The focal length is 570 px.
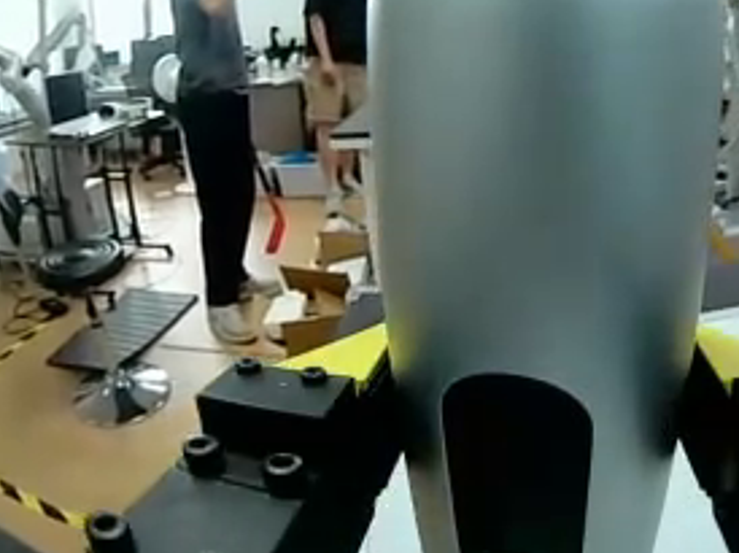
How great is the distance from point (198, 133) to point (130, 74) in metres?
3.769

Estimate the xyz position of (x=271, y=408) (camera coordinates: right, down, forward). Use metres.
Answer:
(-0.016, 0.020, 0.085)

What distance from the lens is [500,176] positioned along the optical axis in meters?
0.070

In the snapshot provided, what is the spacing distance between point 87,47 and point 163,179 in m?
1.530

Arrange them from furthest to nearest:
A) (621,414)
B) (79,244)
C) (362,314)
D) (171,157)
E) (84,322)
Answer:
(171,157), (84,322), (79,244), (362,314), (621,414)

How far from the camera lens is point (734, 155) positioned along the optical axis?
76.11 inches

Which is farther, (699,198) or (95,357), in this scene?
(95,357)

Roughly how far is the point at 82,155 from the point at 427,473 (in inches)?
123.82

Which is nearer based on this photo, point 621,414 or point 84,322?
point 621,414

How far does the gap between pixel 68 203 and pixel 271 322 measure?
1.682 metres

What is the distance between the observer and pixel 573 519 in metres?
0.088

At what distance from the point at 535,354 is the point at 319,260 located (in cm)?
207.4

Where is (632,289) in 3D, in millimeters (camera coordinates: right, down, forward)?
(36, 3, 73)

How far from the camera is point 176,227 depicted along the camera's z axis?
134.58 inches

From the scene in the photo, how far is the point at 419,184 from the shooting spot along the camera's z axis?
0.255 feet

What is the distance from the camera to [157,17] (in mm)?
5127

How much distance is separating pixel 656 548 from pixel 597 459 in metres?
0.276

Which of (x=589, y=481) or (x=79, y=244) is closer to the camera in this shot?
(x=589, y=481)

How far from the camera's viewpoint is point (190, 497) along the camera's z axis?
7.5 centimetres

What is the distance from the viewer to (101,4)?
5.082 metres

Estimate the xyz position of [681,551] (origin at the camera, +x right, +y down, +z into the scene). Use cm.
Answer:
(16.3, 17.9, 27.9)

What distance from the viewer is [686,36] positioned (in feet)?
0.197

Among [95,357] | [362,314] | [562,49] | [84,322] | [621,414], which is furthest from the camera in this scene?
[84,322]
